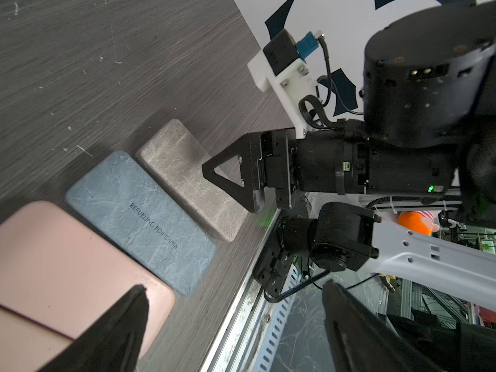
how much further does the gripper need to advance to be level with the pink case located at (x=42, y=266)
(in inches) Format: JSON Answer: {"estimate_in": 2.2}
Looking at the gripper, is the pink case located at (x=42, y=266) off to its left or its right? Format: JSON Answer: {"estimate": "left"}
